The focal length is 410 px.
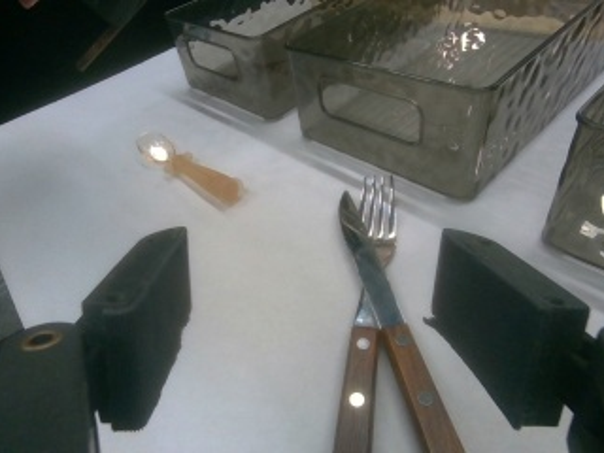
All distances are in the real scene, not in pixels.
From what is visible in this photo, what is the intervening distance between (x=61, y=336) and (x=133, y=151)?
0.339 metres

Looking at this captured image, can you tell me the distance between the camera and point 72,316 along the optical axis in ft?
0.788

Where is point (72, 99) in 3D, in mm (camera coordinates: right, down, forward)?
(-279, -155, 480)

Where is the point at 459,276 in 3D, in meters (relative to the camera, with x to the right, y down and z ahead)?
(0.035, 0.011, 0.093)

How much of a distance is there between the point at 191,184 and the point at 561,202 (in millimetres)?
243

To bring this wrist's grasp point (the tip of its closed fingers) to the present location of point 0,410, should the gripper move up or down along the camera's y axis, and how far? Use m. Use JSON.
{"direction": "down", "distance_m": 0.017}

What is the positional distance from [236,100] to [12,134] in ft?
0.871

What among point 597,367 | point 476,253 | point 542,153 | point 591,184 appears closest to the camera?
point 597,367

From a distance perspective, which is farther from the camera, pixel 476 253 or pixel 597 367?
pixel 476 253

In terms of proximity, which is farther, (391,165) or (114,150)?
(114,150)

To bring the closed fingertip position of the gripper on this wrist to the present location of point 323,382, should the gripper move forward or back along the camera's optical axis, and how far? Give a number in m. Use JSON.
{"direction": "forward", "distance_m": 0.079}

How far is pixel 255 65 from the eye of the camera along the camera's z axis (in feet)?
1.097

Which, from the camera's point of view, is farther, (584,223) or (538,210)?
(538,210)

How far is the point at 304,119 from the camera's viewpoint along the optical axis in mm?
328

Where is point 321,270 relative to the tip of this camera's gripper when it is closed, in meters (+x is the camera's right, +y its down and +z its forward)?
(0.010, 0.019, 0.127)

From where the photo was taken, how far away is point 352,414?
170 mm

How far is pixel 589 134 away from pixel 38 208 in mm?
372

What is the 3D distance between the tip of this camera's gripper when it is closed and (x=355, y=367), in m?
0.093

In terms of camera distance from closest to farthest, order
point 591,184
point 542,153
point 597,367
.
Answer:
point 597,367 → point 591,184 → point 542,153

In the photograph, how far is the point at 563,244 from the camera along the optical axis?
0.220 metres

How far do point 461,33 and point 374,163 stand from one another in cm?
23.7

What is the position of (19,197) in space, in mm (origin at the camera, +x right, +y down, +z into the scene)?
(-249, -26, 344)

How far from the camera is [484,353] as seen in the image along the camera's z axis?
0.086 metres

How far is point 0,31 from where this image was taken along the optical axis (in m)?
0.923

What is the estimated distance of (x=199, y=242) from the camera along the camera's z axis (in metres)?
0.271

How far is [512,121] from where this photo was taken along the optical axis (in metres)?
0.250

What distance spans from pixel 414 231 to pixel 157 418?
173 mm
